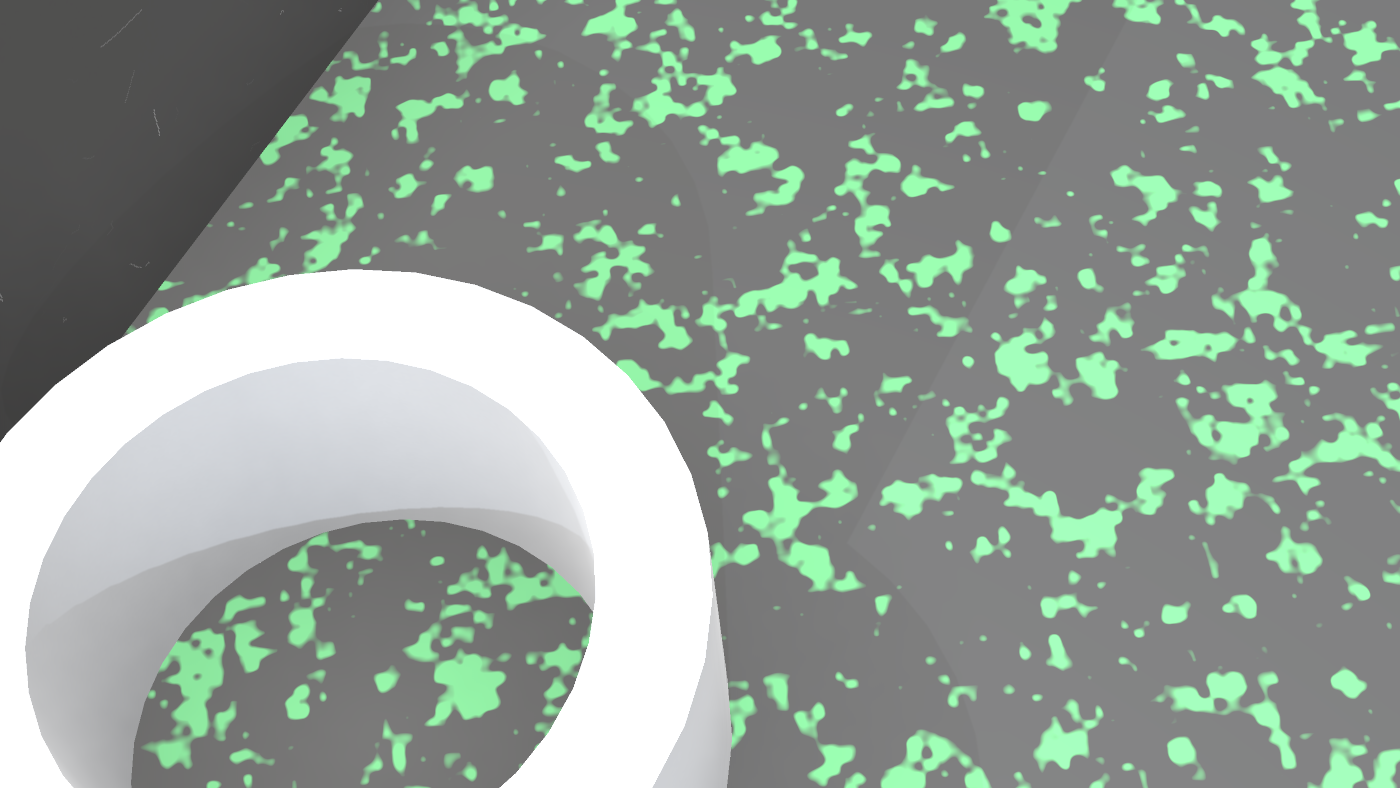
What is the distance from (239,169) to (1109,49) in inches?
6.19

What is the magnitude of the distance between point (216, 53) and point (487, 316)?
0.089m

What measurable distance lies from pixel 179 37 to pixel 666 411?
10.0 centimetres

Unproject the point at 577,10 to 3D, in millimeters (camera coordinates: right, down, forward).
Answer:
(-23, -71, 399)

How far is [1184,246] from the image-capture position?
0.362 m

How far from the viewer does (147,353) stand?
0.306 m

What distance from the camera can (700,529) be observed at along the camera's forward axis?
28.5cm

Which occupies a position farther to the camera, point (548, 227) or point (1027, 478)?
point (548, 227)

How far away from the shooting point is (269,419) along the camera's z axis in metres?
0.314

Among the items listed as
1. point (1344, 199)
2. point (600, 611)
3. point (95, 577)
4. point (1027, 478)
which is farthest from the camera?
point (1344, 199)

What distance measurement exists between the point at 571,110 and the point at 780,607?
0.350 feet

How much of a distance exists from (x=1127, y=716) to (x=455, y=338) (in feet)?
0.374

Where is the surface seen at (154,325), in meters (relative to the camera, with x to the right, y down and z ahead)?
(-0.079, -0.010, 0.309)

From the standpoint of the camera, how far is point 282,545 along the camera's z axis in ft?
1.122

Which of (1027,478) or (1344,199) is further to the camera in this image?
(1344,199)

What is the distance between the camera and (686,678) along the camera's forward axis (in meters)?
0.274

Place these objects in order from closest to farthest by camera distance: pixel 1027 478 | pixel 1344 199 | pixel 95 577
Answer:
1. pixel 95 577
2. pixel 1027 478
3. pixel 1344 199

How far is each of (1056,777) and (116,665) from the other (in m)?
0.140

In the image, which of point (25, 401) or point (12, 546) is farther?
point (25, 401)

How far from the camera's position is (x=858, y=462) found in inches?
13.56

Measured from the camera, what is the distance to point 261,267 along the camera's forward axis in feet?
1.223

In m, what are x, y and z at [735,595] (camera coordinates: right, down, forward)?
(0.006, 0.031, 0.333)

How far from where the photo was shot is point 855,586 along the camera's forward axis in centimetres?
33.3
